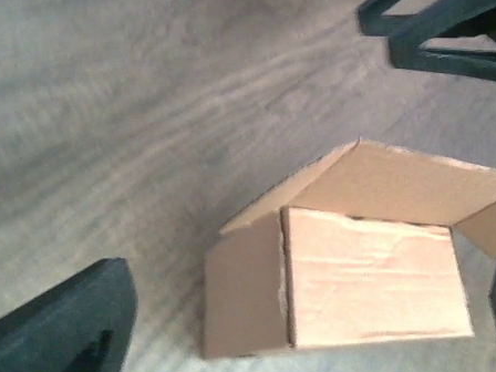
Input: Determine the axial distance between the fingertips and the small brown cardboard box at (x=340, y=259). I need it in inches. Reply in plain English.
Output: Ignoring sideways offset, the small brown cardboard box at (x=340, y=259) is ahead of the fingertips along the gripper's axis by 3.3 in.
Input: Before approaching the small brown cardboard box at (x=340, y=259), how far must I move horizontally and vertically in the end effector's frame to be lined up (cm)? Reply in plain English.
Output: Aligning the claw with the small brown cardboard box at (x=340, y=259) in the gripper's own frame takes 1.3 cm to the right and 6.9 cm down.
